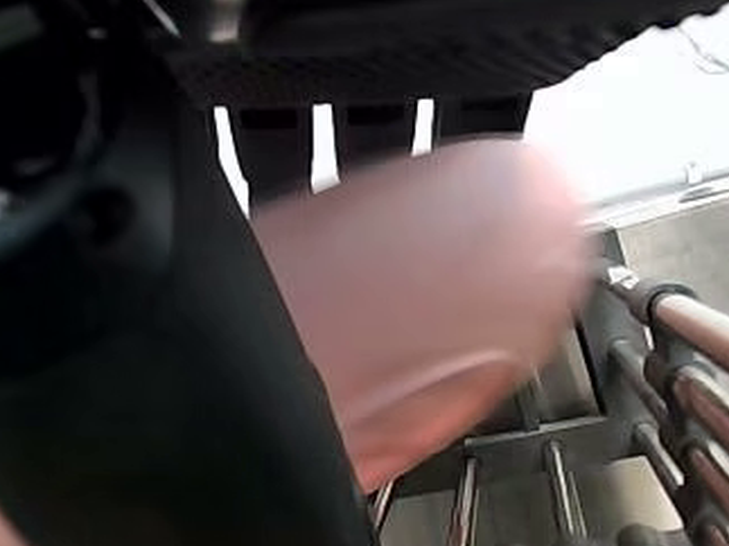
Question: Report the point-to-point distance between the spot at column 271, row 55 and the plate at column 461, row 287. Answer in centimeters.
Answer: 5.9 centimeters

Question: At what distance from the camera does the plate at column 461, row 287 appear? Answer in centimeters.
Answer: 11.6 centimeters

Question: From this vantage point, how far off is the spot at column 330, row 233? Answer in centimeters.
Answer: 11.3 centimeters

Question: How far away from the viewer does the spot at column 262, row 100 sit? Answer in centimeters.
Answer: 8.3 centimeters

